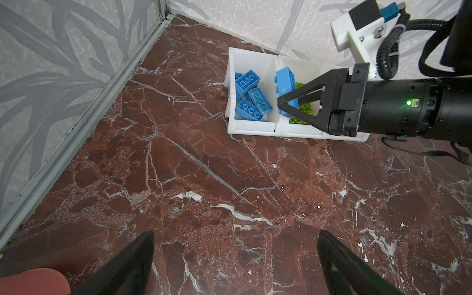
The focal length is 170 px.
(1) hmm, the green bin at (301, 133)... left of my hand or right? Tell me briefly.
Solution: Right.
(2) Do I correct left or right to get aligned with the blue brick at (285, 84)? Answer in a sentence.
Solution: Pretty sure it's right.
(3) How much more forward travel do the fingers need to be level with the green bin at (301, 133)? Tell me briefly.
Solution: 29.1 centimeters forward.
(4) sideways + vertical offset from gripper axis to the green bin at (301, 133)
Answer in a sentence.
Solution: Go 15.8 centimeters right and 5.7 centimeters down.
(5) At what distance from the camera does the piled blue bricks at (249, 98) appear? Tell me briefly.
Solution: Close to 40.2 centimeters.
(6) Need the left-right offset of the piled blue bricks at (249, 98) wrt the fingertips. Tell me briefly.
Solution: About 3.9 centimeters right.
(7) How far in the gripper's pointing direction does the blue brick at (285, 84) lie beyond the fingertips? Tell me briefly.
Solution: About 19.7 centimeters along the axis.
